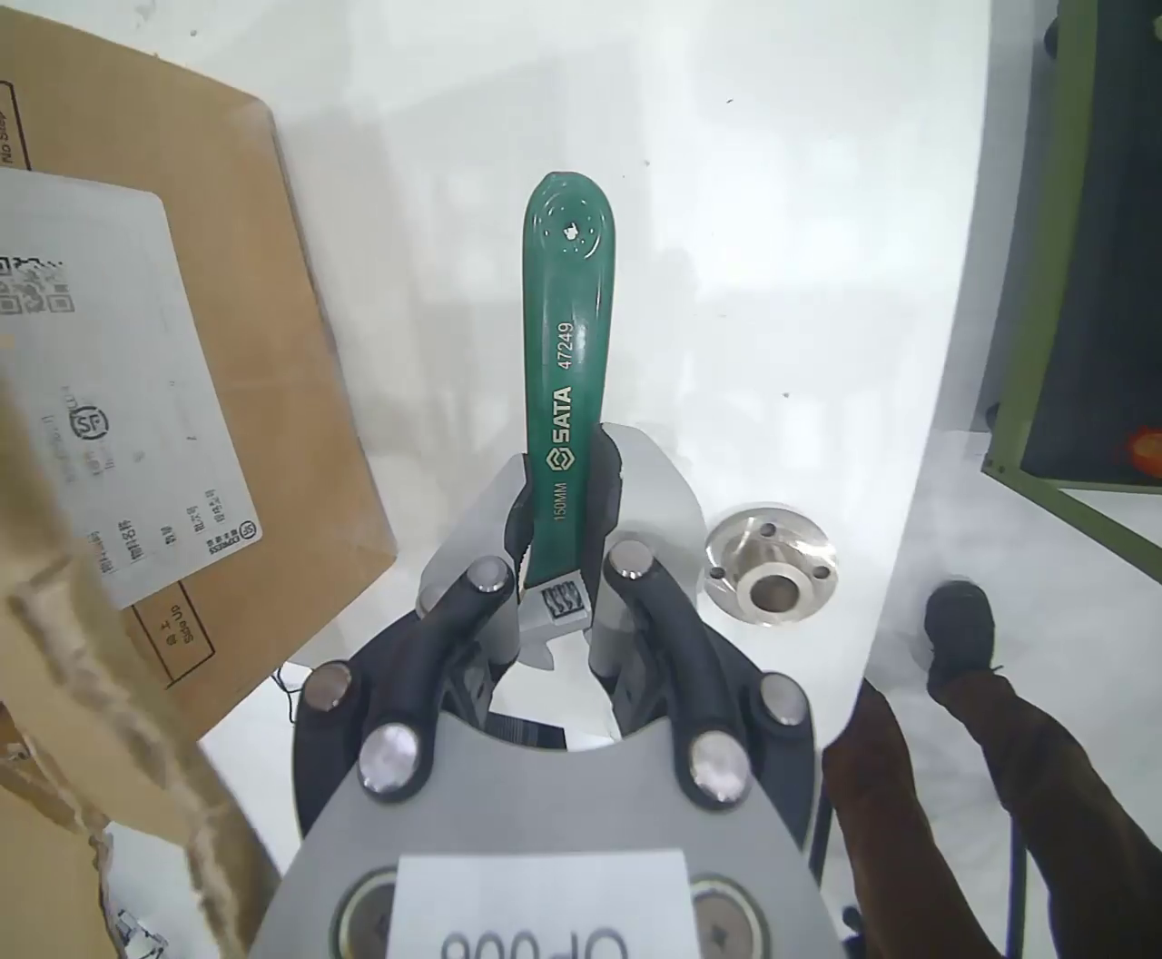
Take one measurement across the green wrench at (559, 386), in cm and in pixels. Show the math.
Actual span ≈ 2.0 cm
Opposite edges: (525, 386), (603, 388)
Span in the image = √((603 − 525)² + (388 − 386)²) = 78 px
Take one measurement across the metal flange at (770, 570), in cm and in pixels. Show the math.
Actual span ≈ 4.9 cm
Opposite edges: (762, 625), (780, 507)
Span in the image = √((780 − 762)² + (625 − 507)²) = 119 px
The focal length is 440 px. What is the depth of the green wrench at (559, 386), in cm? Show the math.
Depth = focal length × actual span ÷ span in the image = 440 × 2.0 ÷ 78 = 11.3 cm
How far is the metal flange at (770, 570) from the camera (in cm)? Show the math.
Depth = focal length × actual span ÷ span in the image = 440 × 4.9 ÷ 119 = 18.1 cm
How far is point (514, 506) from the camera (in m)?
0.11
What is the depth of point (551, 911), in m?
0.04
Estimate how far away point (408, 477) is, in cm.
22.9
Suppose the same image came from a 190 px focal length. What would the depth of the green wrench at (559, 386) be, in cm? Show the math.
Depth = focal length × actual span ÷ span in the image = 190 × 2.0 ÷ 78 = 4.9 cm
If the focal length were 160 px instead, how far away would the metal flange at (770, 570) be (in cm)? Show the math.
Depth = focal length × actual span ÷ span in the image = 160 × 4.9 ÷ 119 = 6.6 cm
